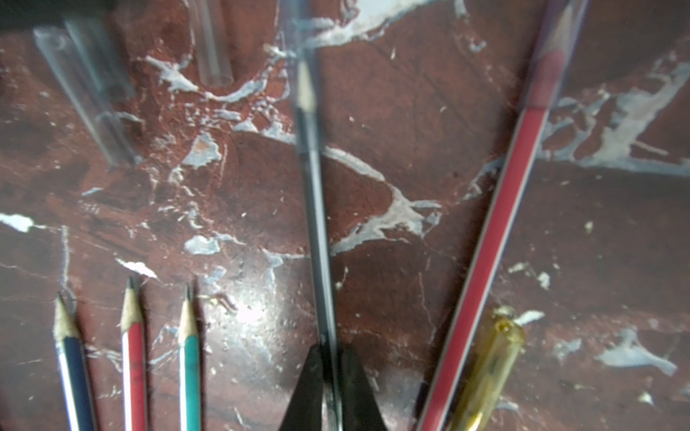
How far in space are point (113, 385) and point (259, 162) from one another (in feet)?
0.349

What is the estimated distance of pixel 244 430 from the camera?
10.4cm

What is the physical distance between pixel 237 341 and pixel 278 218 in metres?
0.048

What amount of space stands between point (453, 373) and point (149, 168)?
126mm

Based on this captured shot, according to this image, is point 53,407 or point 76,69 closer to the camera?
point 76,69

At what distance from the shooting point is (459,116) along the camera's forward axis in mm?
86

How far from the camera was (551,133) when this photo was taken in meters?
0.087

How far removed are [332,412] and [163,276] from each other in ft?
0.265

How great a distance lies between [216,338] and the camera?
9.8cm

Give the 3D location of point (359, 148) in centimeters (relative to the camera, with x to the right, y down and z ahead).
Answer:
(0.5, -2.1, 8.8)

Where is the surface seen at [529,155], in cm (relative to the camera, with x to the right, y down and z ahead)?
(5.5, -1.7, 8.0)

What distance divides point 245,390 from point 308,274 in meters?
0.052

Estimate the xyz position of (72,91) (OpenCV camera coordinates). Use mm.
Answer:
(-96, -41, 85)

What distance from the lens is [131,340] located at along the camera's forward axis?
94 millimetres

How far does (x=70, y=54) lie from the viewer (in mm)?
83

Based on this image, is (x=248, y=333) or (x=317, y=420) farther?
(x=248, y=333)

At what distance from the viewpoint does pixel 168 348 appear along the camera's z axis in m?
0.099

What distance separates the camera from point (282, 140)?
8.7 cm

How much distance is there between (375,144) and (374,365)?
0.076 meters

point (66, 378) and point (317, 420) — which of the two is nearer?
point (317, 420)

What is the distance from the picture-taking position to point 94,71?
84 mm
